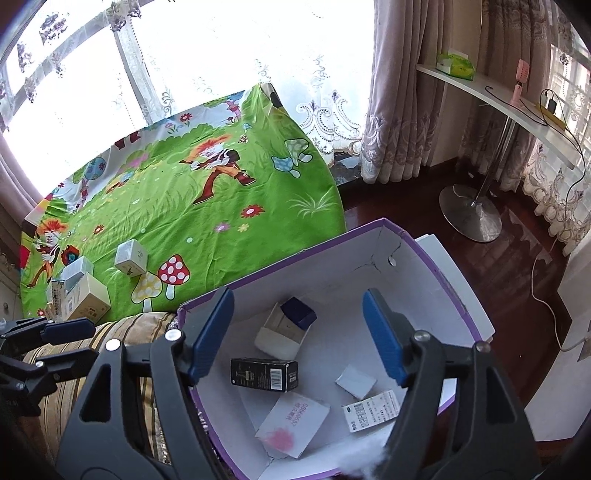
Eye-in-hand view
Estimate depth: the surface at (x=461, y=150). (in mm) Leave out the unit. 1141
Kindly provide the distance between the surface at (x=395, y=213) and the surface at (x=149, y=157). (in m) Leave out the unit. 1.072
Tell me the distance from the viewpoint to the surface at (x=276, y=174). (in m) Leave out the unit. 0.366
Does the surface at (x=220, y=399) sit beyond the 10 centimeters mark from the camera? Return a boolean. True
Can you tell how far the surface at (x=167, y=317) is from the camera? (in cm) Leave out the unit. 24.5
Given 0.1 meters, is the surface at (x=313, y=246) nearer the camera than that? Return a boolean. False
